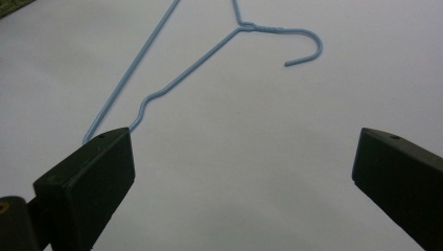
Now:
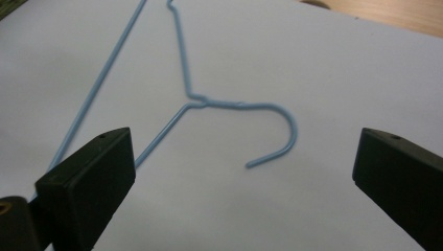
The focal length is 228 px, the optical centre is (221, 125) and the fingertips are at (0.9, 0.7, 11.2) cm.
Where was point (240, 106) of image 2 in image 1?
[280, 30]
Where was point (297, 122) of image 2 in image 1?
[323, 42]
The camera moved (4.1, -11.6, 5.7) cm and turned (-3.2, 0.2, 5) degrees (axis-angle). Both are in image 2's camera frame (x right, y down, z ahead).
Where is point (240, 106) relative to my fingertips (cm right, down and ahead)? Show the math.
In image 1: (280, 30)
Lens distortion: small
Without the rotation = (280, 30) rotated by (3.2, -0.2, -5) degrees = (271, 10)
Disparity in y = 10 - 106 = -96 px
Pixels from centre = 10 - 125 = -115 px
Depth = (focal length * move down - pixels from centre * move ahead) / disparity = (228 * (-11.6) - (-115) * 5.7) / (-96) = (-2644.8 - (-655.5)) / (-96) = -1989.3 / (-96) = 20.7 cm
Right of the camera = (x - centre x) * depth / focal length = (240 - 221) * 20.7 / 228 = 1.7 cm
Down from the camera = (y - centre y) * depth / focal length = (106 - 125) * 20.7 / 228 = -1.7 cm
Offset = (right, down, depth) - fingertips = (1.7, -1.7, 20.7) - (0.9, 0.7, 11.2) = (0.8, -2.4, 9.5) cm
Would closing now pinch that exact spot? no
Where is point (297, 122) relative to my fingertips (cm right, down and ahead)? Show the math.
In image 1: (323, 42)
Lens distortion: small
Without the rotation = (323, 42) rotated by (3.2, -0.2, -5) degrees = (316, 19)
Disparity in y = 19 - 122 = -103 px
Pixels from centre = 19 - 125 = -106 px
Depth = (focal length * move down - pixels from centre * move ahead) / disparity = (228 * (-11.6) - (-106) * 5.7) / (-103) = (-2644.8 - (-604.2)) / (-103) = -2040.6 / (-103) = 19.8 cm
Right of the camera = (x - centre x) * depth / focal length = (297 - 221) * 19.8 / 228 = 6.6 cm
Down from the camera = (y - centre y) * depth / focal length = (122 - 125) * 19.8 / 228 = -0.3 cm
Offset = (right, down, depth) - fingertips = (6.6, -0.3, 19.8) - (0.9, 0.7, 11.2) = (5.7, -1.0, 8.6) cm
Would closing now pinch that exact spot? no
